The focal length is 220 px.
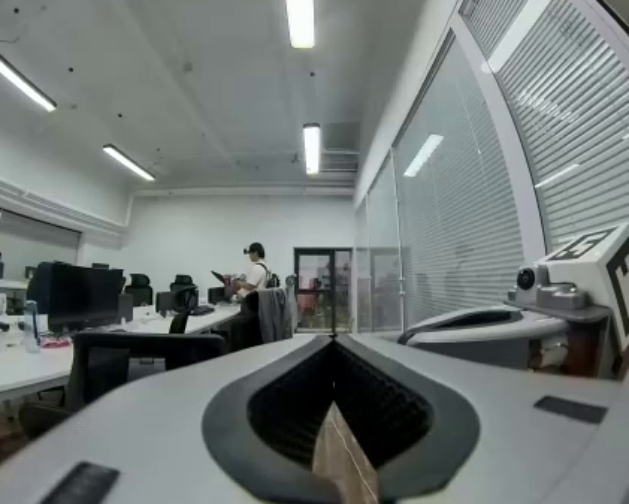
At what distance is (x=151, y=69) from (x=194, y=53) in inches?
26.04

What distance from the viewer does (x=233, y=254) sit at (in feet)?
14.793

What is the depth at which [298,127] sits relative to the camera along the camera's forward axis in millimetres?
3414

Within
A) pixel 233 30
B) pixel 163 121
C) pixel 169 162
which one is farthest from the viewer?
pixel 169 162

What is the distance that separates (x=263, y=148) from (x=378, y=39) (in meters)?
2.827

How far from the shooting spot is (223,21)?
1.512 metres

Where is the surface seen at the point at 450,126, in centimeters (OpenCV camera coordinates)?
(70.4, -63.8, 92.9)

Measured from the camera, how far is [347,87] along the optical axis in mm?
2599

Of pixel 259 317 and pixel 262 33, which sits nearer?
pixel 259 317

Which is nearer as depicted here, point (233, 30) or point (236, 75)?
point (233, 30)

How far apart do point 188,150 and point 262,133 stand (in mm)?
1573

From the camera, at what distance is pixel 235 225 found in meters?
4.559

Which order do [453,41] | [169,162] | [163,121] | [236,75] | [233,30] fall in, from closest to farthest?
1. [453,41]
2. [233,30]
3. [236,75]
4. [163,121]
5. [169,162]

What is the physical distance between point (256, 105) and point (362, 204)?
2.263 metres

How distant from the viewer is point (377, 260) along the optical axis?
260.9cm

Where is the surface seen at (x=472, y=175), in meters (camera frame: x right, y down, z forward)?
(0.697, -0.321, 0.814)

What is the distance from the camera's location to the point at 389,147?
1915 millimetres

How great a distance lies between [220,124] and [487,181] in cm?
383.0

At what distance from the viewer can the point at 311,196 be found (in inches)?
184.02

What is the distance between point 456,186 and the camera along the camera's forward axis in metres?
0.953

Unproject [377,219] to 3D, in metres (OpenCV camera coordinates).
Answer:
(0.755, -0.388, 2.611)

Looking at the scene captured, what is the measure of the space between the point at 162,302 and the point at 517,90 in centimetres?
312.5

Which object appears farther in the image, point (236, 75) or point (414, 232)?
point (236, 75)
